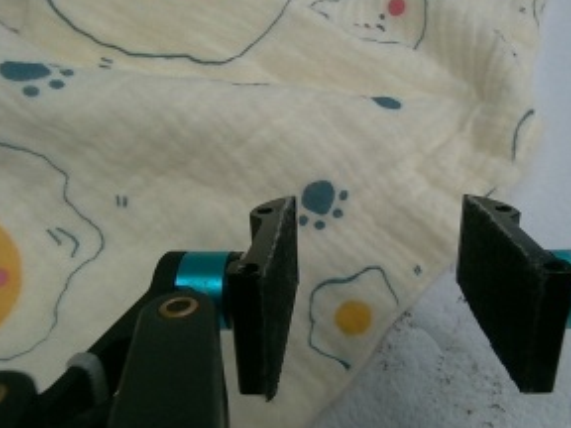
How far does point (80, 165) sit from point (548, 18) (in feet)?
0.662

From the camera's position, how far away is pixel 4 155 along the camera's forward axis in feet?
0.403

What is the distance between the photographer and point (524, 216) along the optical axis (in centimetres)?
13.3

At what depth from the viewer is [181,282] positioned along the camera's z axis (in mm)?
78

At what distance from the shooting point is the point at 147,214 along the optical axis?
11.8 centimetres

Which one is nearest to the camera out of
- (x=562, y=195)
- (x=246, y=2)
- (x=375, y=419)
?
(x=375, y=419)

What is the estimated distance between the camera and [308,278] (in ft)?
0.357

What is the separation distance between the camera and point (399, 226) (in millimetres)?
118

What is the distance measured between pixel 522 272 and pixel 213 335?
5.2cm

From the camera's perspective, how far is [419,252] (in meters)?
0.114

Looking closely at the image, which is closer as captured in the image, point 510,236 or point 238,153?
point 510,236

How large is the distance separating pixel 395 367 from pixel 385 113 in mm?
75

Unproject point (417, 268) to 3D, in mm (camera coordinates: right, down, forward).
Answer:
(36, 15, 116)

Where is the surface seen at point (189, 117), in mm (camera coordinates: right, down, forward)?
(-26, -27, 124)

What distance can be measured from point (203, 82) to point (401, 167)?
0.067 metres

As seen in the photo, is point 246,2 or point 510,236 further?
point 246,2

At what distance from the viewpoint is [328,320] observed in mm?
116

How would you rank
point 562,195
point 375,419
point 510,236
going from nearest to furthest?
1. point 510,236
2. point 375,419
3. point 562,195

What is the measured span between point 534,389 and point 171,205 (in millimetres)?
95

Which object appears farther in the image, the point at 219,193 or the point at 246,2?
the point at 246,2

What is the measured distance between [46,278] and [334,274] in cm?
6.7

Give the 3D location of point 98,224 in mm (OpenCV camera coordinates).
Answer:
(-47, 3, 114)

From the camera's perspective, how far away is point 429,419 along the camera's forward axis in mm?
106
